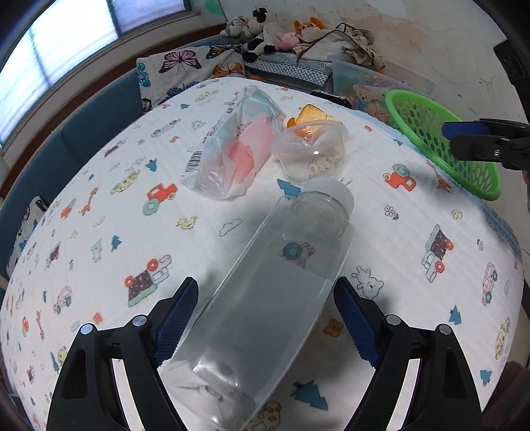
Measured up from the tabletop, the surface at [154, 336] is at 6.8 cm.
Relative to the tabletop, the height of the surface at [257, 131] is 2.6 cm.
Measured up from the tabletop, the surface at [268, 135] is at 2.1 cm.
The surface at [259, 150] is 1.8 cm above the tabletop.
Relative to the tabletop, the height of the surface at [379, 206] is 0.0 cm.
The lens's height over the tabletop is 14.0 cm.
